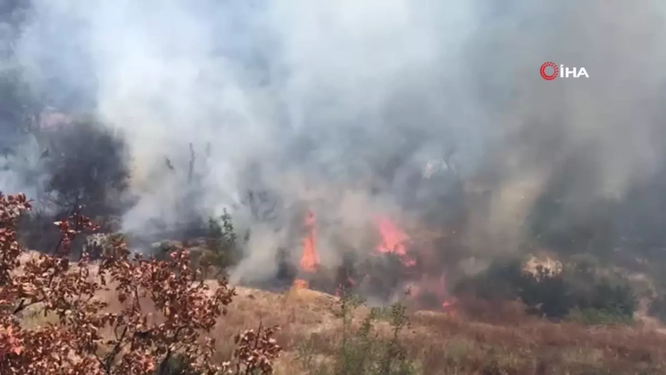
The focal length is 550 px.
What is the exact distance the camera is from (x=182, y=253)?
19.4 feet

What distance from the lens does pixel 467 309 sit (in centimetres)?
2109

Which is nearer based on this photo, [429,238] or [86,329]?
[86,329]

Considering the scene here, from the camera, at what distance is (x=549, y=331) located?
16.1 m

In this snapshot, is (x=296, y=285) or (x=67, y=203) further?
(x=67, y=203)

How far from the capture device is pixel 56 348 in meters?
4.52

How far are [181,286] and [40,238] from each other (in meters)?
19.4

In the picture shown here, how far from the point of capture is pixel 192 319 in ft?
18.6

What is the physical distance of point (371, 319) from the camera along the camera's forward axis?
38.9ft

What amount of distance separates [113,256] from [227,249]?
17744 millimetres

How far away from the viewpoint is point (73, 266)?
6.93 m

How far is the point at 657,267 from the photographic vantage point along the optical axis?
24.9 metres

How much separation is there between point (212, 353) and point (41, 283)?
7.39 ft

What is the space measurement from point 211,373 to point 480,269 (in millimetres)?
19301

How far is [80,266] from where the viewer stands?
5.37 meters

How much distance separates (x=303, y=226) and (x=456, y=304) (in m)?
7.80

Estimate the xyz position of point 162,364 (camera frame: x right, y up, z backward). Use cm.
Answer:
(-194, -201, -623)

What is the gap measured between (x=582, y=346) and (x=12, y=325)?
12758 millimetres

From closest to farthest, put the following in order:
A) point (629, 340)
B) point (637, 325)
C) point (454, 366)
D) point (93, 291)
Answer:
point (93, 291)
point (454, 366)
point (629, 340)
point (637, 325)

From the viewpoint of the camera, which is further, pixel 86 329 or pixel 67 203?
pixel 67 203

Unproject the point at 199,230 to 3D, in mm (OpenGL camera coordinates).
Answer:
(-6103, -1954, -25047)

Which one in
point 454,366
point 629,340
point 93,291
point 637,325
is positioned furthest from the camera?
point 637,325

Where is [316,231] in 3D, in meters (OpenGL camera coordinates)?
(-0.75, -2.01, -25.14)
